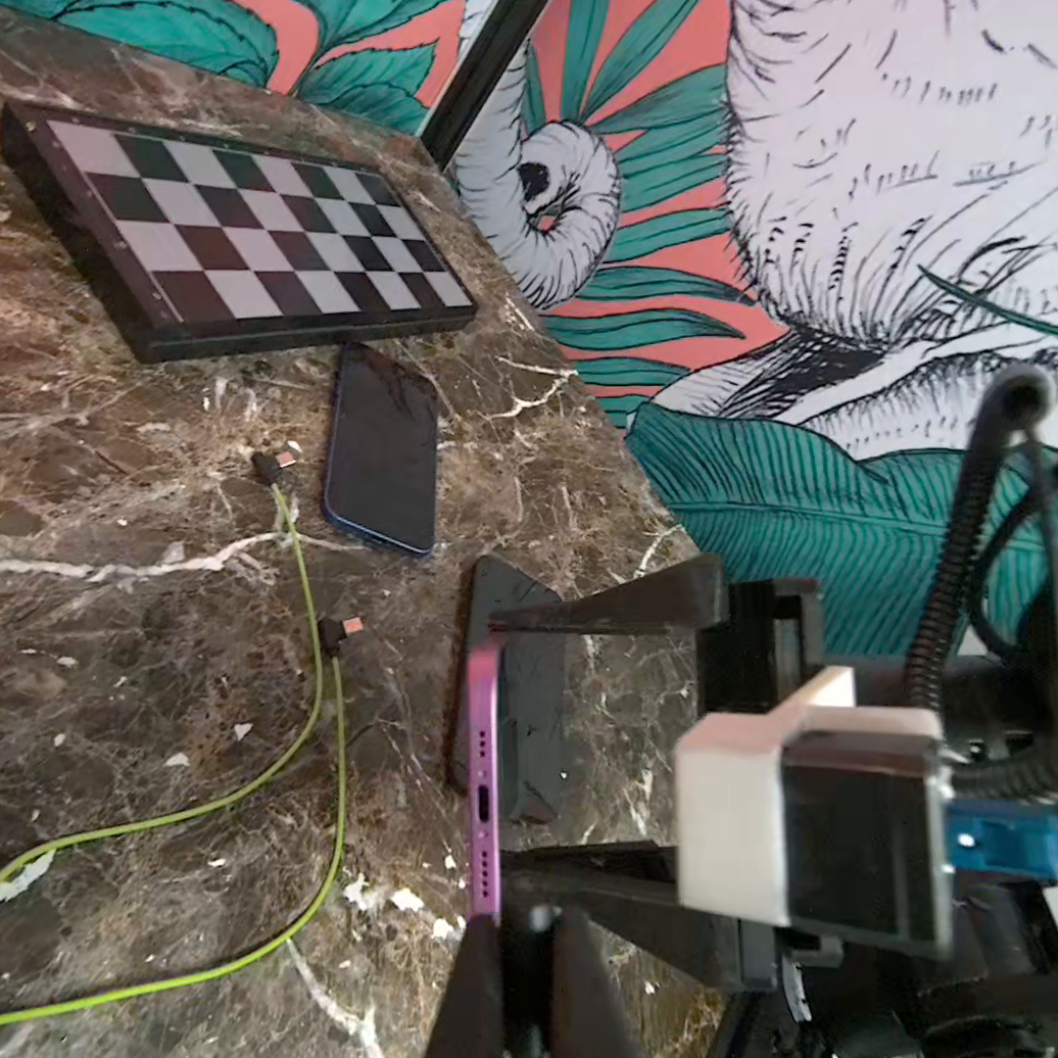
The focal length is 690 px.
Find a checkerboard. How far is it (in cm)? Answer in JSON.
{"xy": [240, 247], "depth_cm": 40.9}
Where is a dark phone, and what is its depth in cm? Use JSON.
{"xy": [383, 400], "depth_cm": 45.8}
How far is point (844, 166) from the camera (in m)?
0.58
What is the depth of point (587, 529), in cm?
55.0
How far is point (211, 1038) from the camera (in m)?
0.23
